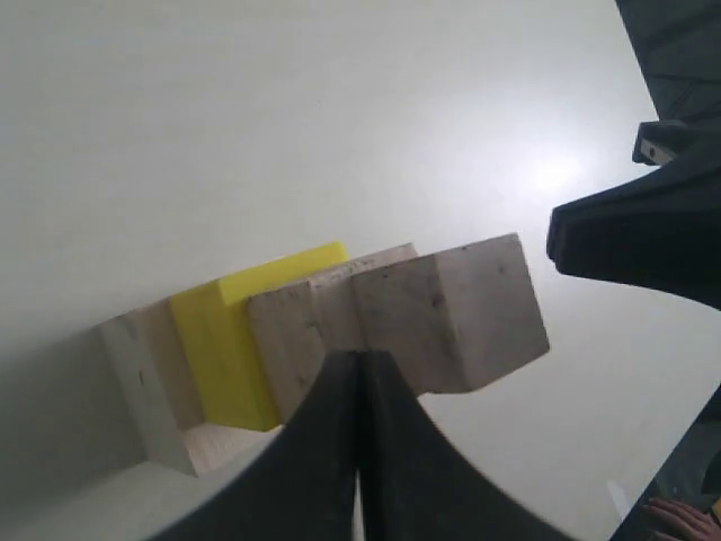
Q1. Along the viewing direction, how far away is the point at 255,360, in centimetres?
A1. Estimated at 20.7 cm.

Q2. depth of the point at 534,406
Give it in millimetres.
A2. Close to 505 mm.

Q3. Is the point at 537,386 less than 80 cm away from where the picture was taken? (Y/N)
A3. Y

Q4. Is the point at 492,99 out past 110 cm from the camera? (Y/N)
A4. N

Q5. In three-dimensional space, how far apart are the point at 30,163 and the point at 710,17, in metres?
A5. I'd say 2.240 m.

